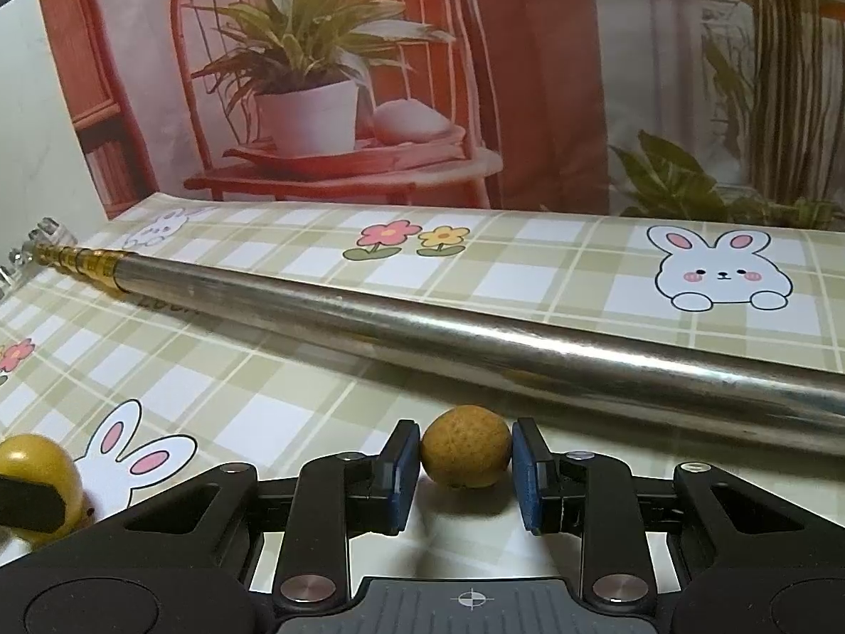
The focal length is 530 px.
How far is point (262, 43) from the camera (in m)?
0.548
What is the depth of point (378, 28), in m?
0.500
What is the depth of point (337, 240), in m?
0.350
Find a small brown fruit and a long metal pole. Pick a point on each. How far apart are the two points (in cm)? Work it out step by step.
Small brown fruit: pixel (464, 451), depth ≈ 14.1 cm
Long metal pole: pixel (780, 406), depth ≈ 15.1 cm
Offset across the image ≈ 10.4 cm
Depth offset = 15.1 - 14.1 = 1.0 cm
Distance = √(offset across the image² + depth offset²) = √(10.4² + 1.0²) = 10.4 cm
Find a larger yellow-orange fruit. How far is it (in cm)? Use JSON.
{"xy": [33, 457], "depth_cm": 14.8}
